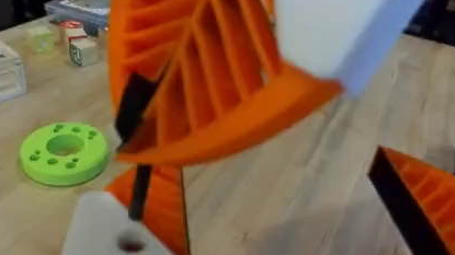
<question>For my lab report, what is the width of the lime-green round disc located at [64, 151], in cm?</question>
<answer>The physical width of the lime-green round disc located at [64, 151] comes out to 8.5 cm.</answer>
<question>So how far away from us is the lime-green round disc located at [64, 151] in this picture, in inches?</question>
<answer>The depth of the lime-green round disc located at [64, 151] is 17.1 in.</answer>
